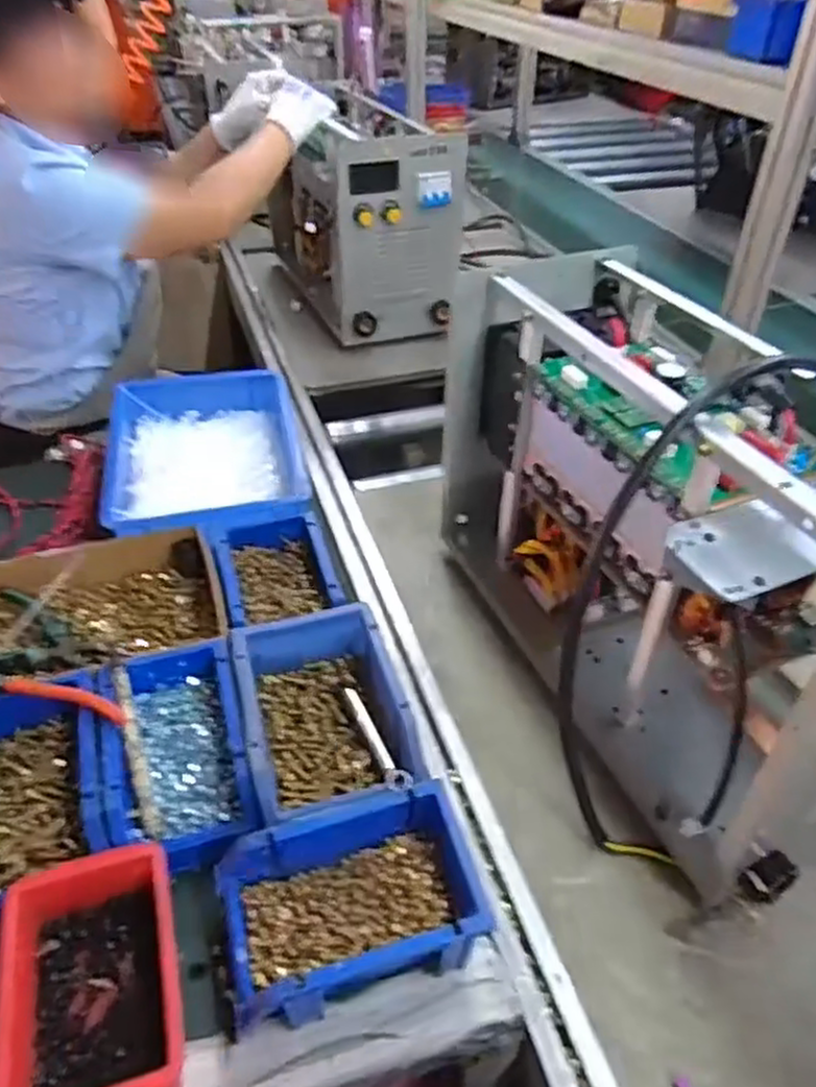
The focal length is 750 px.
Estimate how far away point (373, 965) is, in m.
0.45
